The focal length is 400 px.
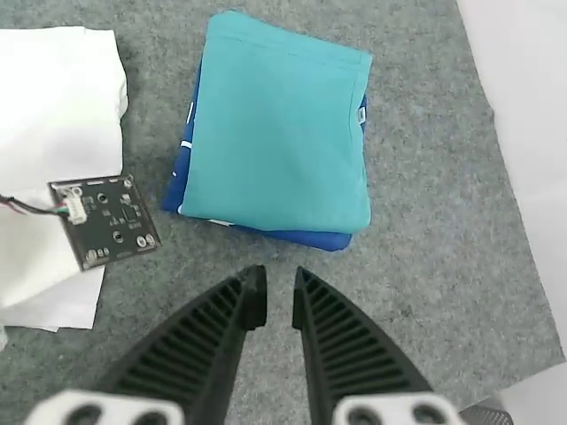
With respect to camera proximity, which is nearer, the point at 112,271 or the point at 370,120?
the point at 112,271

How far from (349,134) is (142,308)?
8.17 inches

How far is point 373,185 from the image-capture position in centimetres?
39.1

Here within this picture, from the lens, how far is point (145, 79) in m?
0.320

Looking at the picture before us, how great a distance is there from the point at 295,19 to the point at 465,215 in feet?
0.885

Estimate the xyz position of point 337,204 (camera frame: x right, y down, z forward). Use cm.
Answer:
(3.5, -0.6, 30.7)

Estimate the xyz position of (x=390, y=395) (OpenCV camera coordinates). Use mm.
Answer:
(19, 36, 78)

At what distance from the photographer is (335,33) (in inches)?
16.29

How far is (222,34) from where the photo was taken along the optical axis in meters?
0.318

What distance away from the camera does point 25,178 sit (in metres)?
0.272

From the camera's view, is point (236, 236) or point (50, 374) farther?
point (236, 236)

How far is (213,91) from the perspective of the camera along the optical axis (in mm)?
310

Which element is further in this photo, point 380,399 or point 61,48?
point 61,48

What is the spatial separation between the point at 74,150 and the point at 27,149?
2.9 cm

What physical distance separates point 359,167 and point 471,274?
19.3 centimetres

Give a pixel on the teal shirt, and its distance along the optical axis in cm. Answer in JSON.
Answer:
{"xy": [279, 133], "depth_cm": 31.2}

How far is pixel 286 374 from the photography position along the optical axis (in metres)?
0.316

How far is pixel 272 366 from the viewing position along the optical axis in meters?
0.314
